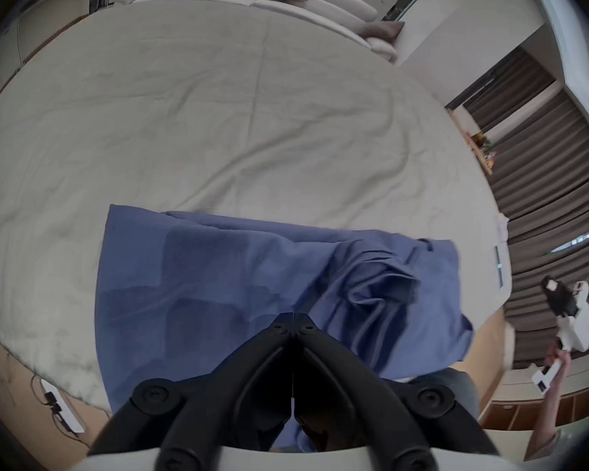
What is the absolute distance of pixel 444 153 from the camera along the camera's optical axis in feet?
1.442

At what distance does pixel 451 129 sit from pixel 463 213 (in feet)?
1.837

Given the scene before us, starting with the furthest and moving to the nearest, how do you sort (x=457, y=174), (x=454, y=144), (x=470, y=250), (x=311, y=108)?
(x=454, y=144) → (x=457, y=174) → (x=470, y=250) → (x=311, y=108)

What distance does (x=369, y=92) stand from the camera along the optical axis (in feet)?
1.185

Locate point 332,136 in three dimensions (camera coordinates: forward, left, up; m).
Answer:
(0.247, -0.051, 0.134)

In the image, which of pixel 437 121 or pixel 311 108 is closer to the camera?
pixel 311 108

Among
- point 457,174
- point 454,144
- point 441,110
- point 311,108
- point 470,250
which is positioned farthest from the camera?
point 441,110

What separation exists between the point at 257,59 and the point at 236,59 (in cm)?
3.9

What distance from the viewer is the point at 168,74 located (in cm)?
18.3

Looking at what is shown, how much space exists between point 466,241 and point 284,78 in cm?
50.0

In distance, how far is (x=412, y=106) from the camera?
0.472m

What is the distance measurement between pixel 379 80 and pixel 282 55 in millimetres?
331

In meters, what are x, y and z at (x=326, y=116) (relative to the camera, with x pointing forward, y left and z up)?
(0.257, -0.046, 0.174)

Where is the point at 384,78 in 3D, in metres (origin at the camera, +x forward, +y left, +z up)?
(0.474, -0.297, 0.511)

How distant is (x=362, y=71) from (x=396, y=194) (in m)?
0.422

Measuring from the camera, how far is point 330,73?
32.3cm

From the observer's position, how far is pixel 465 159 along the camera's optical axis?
1.808 feet

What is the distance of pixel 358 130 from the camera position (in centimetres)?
27.9

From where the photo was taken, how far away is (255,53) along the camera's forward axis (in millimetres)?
255

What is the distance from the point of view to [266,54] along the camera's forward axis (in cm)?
26.7

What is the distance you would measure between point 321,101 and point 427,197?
0.824 feet

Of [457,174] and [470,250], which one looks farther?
[457,174]

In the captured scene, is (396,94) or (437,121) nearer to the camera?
(396,94)
